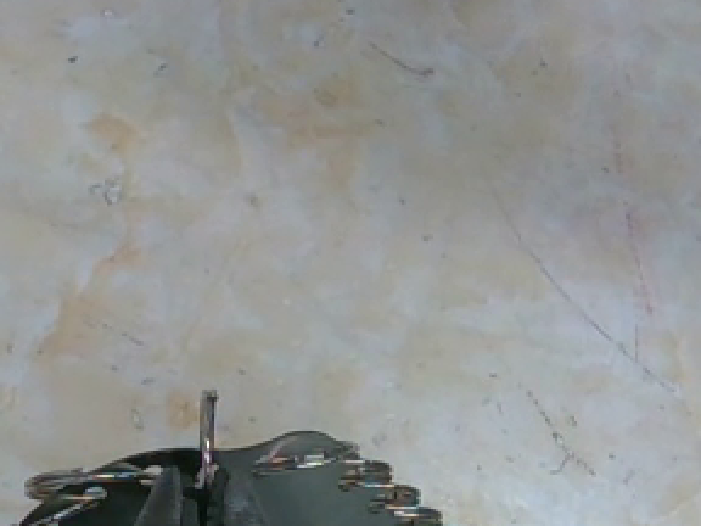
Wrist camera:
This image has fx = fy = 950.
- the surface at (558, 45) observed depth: 38.8 cm.
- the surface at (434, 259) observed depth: 33.4 cm.
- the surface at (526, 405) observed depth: 31.1 cm.
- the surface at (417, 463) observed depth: 29.6 cm.
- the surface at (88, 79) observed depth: 35.7 cm.
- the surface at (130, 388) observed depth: 29.7 cm.
